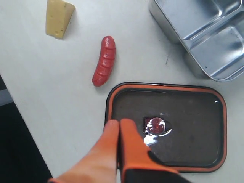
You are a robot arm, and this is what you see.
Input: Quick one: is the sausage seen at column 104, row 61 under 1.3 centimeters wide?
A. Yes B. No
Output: B. No
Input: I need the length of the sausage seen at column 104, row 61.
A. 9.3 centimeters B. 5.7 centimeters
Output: A. 9.3 centimeters
